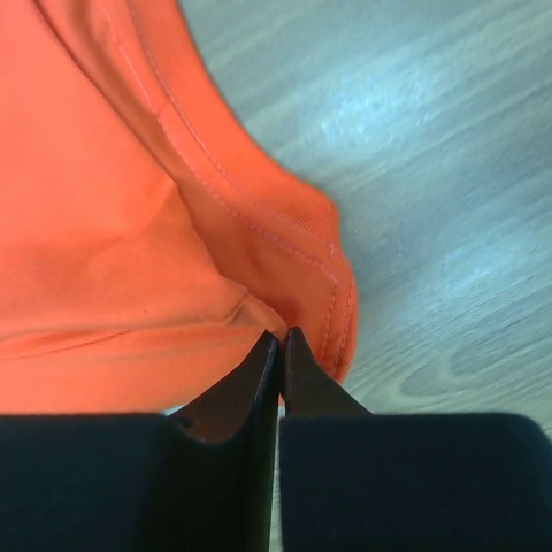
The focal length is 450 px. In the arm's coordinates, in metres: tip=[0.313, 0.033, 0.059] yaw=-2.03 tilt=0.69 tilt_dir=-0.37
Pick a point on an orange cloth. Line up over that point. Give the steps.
Orange cloth: pixel (120, 242)
Going straight down, the gripper lands at: (292, 308)
Error right in the picture ≈ -0.070 m
Error up in the picture ≈ 0.029 m
Picture right, in the arm's axes = (cos(yaw), sin(yaw)) = (cos(-2.03), sin(-2.03)) = (-0.443, -0.896)
Picture up, in the arm's axes = (-sin(yaw), cos(yaw)) = (0.896, -0.443)
Move = error right × picture right + error up × picture up = -0.070 × (-0.443, -0.896) + 0.029 × (0.896, -0.443) = (0.057, 0.050) m
New position = tip + move = (0.313, 0.033) + (0.057, 0.050) = (0.370, 0.083) m
Distance to move = √(0.057² + 0.050²) = 0.076 m
Already lined up (within 0.02 m)? 0.076 ≥ 0.02, so no
